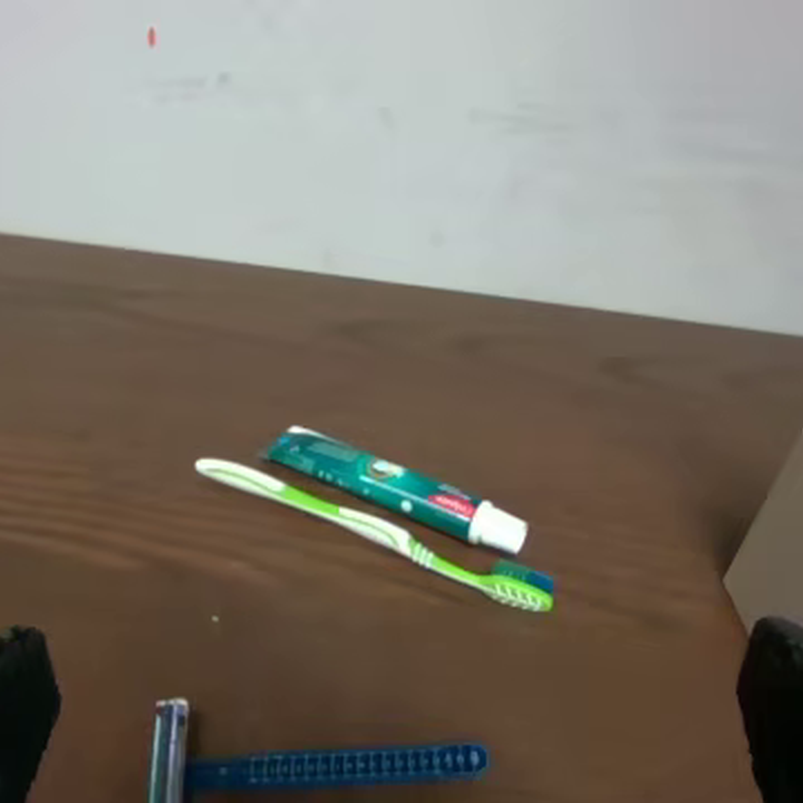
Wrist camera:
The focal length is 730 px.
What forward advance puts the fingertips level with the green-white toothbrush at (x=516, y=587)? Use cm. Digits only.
18.3
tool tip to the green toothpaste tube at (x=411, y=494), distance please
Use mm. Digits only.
262
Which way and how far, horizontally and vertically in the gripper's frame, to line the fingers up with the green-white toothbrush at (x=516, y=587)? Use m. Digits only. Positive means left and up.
-0.061, -0.144
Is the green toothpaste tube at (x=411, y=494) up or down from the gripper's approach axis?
down
